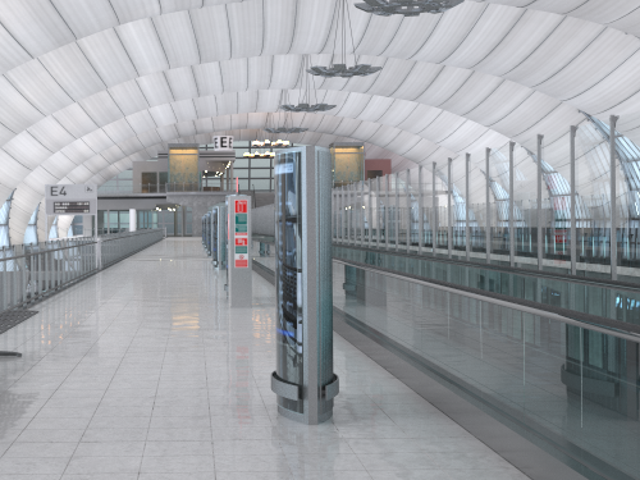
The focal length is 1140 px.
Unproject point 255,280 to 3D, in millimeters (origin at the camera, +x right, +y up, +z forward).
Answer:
(-1547, -973, 27016)

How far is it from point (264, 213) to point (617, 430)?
160ft

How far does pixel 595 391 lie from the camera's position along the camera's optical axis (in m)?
5.48

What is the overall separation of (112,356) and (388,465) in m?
5.75

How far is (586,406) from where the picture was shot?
18.4ft

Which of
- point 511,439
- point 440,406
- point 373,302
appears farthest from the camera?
point 373,302

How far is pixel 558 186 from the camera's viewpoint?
10782mm

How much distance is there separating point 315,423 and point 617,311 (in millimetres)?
2506

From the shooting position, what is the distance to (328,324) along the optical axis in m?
7.90

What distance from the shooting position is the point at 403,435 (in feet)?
24.1

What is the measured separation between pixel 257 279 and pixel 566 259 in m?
17.5

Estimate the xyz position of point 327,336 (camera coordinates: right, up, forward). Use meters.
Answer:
(0.04, -0.66, 7.87)

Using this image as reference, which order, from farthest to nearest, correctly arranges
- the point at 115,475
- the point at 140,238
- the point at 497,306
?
the point at 140,238 > the point at 497,306 > the point at 115,475

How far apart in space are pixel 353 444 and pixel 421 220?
1023 centimetres

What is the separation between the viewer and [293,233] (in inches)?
307

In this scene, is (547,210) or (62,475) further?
(547,210)

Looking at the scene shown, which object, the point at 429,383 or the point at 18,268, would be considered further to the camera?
the point at 18,268

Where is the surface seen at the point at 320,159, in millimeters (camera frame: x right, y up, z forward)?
(1, 550, 7754)

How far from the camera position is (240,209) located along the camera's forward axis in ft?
60.4

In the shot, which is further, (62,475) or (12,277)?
(12,277)

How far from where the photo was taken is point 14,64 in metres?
49.7

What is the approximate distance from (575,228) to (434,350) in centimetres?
214

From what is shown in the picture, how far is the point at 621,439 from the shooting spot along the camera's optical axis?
5165mm
